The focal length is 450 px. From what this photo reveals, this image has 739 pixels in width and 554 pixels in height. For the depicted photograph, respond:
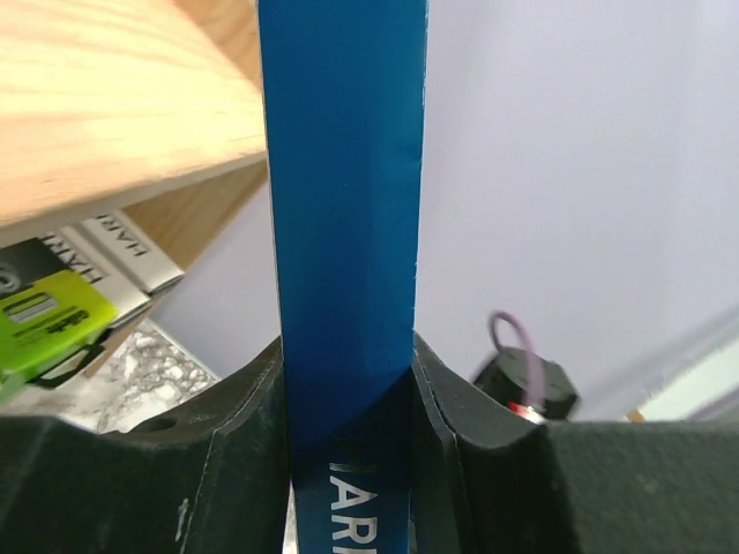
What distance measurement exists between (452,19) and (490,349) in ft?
1.69

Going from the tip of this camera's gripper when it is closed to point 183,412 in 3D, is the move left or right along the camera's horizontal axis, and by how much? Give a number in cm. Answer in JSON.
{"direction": "left", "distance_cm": 2.8}

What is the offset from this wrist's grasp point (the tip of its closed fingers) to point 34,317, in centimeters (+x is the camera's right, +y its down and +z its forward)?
(-21.0, 0.4, 13.6)

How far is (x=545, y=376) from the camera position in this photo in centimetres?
35.8

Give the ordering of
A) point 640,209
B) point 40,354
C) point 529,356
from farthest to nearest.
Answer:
point 640,209, point 529,356, point 40,354

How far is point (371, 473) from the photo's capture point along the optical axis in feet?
0.40

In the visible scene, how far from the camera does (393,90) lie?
90 mm

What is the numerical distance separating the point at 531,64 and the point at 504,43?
0.152ft

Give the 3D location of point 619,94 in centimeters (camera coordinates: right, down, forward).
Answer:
(33.5, -25.6, 60.8)

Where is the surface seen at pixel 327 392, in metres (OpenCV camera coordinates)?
(-0.011, 0.028, 0.113)

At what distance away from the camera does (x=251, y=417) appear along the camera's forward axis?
8.3 centimetres

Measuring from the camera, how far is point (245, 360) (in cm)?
79.7

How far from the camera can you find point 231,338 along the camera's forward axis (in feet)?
2.57

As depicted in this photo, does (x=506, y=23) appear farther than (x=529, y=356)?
Yes

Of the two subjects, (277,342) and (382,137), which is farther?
(277,342)

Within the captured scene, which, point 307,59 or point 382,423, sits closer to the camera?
point 307,59

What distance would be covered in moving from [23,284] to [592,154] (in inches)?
26.54

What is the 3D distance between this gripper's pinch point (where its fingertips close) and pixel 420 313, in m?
0.62

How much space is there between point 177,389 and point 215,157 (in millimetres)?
526

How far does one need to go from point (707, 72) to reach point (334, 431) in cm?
73.3

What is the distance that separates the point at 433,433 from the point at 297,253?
1.99 inches

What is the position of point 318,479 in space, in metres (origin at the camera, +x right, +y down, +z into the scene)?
(-0.015, 0.054, 0.123)

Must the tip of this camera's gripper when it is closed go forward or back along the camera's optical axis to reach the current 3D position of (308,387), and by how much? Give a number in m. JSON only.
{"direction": "back", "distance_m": 0.036}

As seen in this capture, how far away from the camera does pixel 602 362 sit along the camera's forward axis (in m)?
0.81

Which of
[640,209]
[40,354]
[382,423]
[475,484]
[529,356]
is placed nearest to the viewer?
[475,484]

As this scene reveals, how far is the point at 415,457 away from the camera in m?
0.10

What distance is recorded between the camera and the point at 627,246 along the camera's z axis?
709 mm
